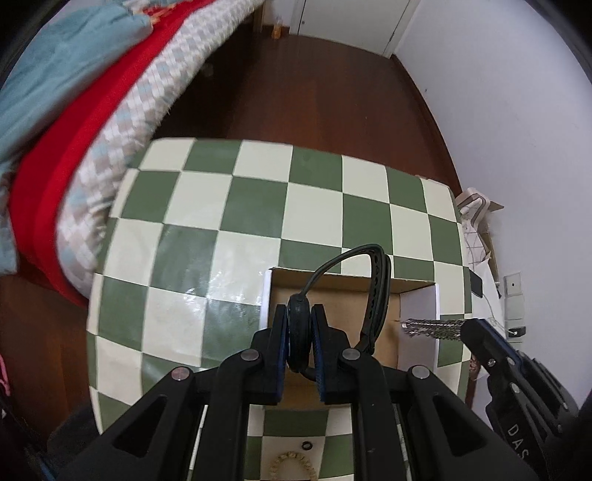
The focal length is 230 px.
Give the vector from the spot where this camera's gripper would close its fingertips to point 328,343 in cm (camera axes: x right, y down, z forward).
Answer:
(1.3, 0.2, -4.5)

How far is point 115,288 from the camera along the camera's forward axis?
0.691ft

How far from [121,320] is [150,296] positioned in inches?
2.11

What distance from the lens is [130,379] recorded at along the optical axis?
0.18 metres

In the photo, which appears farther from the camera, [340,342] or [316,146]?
[316,146]

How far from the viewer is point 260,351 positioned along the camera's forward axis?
8.3 cm

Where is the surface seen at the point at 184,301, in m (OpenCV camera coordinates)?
(-0.126, 0.056, 0.226)

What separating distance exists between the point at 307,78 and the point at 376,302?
54.16 inches

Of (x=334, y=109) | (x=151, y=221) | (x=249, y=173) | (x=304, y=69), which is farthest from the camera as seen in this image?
(x=304, y=69)

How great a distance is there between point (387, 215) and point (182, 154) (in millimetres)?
308

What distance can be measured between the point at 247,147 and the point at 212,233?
13.8 cm

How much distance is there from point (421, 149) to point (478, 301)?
859mm

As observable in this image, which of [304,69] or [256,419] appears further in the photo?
[304,69]

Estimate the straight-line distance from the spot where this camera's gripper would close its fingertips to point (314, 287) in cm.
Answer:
12.4

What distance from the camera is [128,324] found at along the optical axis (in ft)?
0.67

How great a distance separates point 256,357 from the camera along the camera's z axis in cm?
7.5

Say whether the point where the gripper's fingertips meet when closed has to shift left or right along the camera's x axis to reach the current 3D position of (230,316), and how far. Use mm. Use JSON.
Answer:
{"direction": "left", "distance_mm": 72}

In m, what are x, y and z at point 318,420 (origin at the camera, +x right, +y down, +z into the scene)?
(0.024, 0.199, 0.211)

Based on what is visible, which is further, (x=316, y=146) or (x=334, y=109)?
(x=334, y=109)

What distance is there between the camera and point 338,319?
0.25 metres

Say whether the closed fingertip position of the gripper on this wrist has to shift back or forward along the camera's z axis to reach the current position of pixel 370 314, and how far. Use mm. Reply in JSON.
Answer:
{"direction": "back", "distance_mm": 24}

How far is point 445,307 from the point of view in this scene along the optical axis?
280mm

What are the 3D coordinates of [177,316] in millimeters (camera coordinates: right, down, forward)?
(-133, 73, 220)

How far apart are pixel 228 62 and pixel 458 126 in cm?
138.6

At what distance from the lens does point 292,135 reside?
2.854 feet

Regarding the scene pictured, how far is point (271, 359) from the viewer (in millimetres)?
79

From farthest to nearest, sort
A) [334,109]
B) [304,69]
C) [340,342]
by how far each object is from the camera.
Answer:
[304,69] > [334,109] > [340,342]
